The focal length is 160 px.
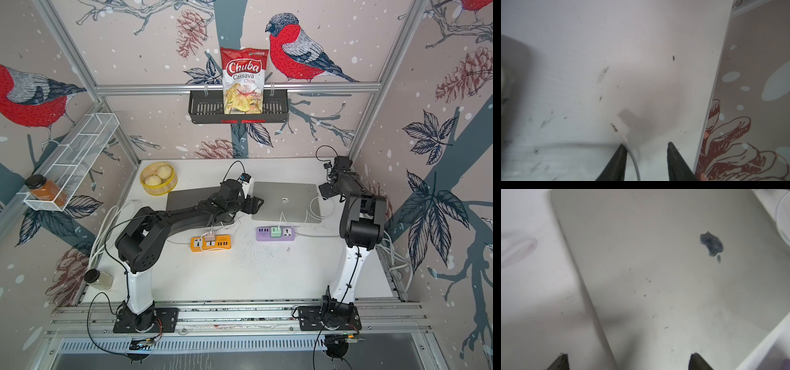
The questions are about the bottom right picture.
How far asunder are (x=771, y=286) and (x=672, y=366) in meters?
0.163

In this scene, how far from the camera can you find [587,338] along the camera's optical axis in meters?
0.126

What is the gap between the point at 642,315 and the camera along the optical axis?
13.9 centimetres

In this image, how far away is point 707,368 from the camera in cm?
8.6

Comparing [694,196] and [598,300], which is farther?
[694,196]

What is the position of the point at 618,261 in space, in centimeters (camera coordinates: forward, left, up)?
(14.4, 2.6, 1.5)

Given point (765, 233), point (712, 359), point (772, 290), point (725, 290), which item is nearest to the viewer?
point (712, 359)

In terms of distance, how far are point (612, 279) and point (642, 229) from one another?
0.203 feet

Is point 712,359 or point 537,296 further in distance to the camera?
point 712,359

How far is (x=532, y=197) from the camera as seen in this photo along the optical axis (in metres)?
0.140

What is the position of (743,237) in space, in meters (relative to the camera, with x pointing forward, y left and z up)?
(0.225, -0.125, 0.051)

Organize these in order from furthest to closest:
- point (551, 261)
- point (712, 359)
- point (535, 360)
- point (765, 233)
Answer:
point (765, 233) → point (712, 359) → point (551, 261) → point (535, 360)

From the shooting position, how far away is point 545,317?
11.7cm

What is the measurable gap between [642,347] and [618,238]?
92 millimetres

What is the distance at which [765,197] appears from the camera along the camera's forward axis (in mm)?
314

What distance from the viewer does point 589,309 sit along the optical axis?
13.2 centimetres

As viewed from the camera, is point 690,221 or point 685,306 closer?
point 685,306

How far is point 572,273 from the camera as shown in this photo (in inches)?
5.32

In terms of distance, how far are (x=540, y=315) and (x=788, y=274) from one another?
29.6 cm

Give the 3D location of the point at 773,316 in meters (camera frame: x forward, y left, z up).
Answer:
(0.201, -0.140, -0.038)

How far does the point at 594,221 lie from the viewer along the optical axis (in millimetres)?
147

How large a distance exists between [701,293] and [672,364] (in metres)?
0.069

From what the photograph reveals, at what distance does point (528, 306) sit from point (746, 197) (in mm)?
315
